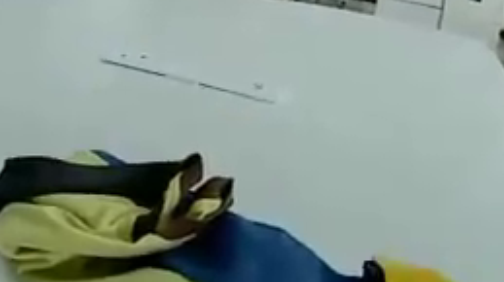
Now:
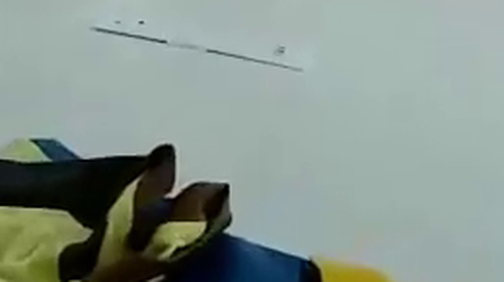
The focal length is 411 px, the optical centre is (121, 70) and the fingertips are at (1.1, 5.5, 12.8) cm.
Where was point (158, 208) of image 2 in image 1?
[192, 190]
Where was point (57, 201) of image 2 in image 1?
[118, 190]
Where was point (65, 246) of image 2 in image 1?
[137, 216]
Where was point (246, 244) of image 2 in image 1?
[238, 217]
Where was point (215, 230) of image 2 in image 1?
[226, 205]
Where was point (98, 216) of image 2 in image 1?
[155, 198]
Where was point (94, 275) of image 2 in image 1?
[158, 232]
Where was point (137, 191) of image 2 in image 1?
[180, 181]
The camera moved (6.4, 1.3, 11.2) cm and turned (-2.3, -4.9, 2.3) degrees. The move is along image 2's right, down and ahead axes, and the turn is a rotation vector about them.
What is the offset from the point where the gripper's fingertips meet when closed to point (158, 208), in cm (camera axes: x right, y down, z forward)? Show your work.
Match in image 1: (192, 190)
Lens distortion: small
Without the rotation = (192, 190) rotated by (2.3, 4.9, -2.3) degrees = (232, 171)
Shift in x = 232 - 158 = 74 px
Pixels from centre = 232 - 121 = 111 px
Depth = (focal length * move right - pixels from centre * move ahead) / shift = (411 * 6.4 - 111 * 11.2) / 74 = (2630.4 - 1243.2) / 74 = 1387.2 / 74 = 18.7 cm
Right of the camera ≈ 1.8 cm
Down from the camera ≈ 6.6 cm
Offset = (right, down, depth) - fingertips = (1.8, 6.6, 18.7) - (1.1, 5.5, 12.8) = (0.7, 1.1, 5.9) cm
Would the fingertips close on that exact spot? no
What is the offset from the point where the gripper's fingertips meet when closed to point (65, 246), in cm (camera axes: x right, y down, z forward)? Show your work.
Match in image 1: (137, 216)
Lens distortion: large, but it has little effect on this depth
Without the rotation = (137, 216) rotated by (2.3, 4.9, -2.3) degrees = (177, 197)
Shift in x = 177 - 65 = 112 px
Pixels from centre = 177 - 121 = 56 px
Depth = (focal length * move right - pixels from centre * move ahead) / shift = (411 * 6.4 - 56 * 11.2) / 112 = (2630.4 - 627.2) / 112 = 2003.2 / 112 = 17.9 cm
Right of the camera ≈ -2.6 cm
Down from the camera ≈ 8.2 cm
Offset = (right, down, depth) - fingertips = (-2.6, 8.2, 17.9) - (1.1, 5.5, 12.8) = (-3.7, 2.7, 5.1) cm
Would the fingertips close on that exact spot? no
